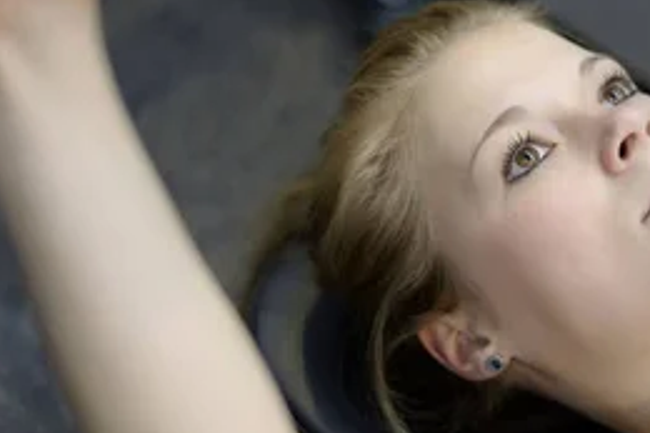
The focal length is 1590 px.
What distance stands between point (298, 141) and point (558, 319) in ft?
2.89

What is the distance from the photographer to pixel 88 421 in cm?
75

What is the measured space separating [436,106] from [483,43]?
0.06 m

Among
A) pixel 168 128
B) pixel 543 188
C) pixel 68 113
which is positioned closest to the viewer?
pixel 68 113

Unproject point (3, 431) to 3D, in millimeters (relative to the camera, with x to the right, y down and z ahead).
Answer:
(-314, 211, 1602)

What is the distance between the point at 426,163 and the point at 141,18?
38.0 inches

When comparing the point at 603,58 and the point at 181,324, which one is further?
the point at 603,58

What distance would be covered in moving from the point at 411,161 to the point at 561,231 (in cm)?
14

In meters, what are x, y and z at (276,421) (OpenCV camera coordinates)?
(-0.02, 0.10, 0.77)

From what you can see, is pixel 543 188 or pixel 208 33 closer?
pixel 543 188

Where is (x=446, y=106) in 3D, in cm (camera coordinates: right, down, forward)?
(8, -7, 106)

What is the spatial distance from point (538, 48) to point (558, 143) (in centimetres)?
9

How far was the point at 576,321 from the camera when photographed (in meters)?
1.00

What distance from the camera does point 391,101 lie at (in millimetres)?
1117

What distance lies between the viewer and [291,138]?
1858 mm

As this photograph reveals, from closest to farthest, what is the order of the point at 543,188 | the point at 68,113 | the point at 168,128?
the point at 68,113, the point at 543,188, the point at 168,128

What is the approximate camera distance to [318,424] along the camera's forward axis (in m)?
1.12

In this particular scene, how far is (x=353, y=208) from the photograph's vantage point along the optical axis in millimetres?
1112

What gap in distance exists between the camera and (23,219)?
0.73 meters

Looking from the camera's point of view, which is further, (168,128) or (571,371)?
(168,128)

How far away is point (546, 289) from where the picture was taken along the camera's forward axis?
39.4 inches

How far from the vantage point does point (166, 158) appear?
183 centimetres

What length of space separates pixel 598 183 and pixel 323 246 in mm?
252
